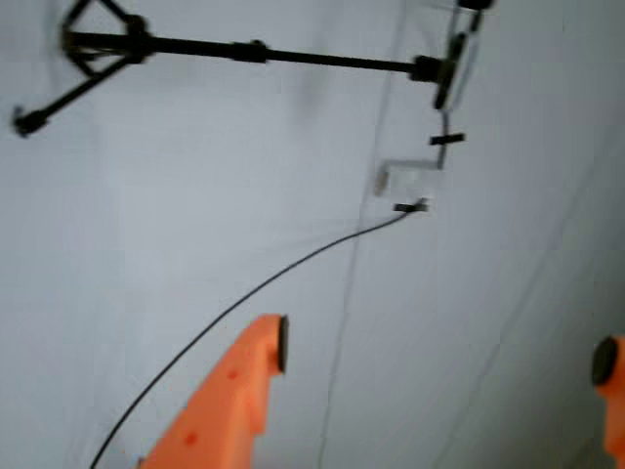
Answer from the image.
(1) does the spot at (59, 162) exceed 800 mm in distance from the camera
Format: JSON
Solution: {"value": false}
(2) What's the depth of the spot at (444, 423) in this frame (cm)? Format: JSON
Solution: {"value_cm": 99}
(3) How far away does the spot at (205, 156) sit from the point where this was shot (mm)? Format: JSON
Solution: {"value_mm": 519}
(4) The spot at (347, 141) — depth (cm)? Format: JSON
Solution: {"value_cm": 56}
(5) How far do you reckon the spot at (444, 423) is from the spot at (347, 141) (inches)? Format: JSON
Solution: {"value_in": 35}
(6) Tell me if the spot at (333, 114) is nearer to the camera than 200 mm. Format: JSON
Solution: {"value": false}
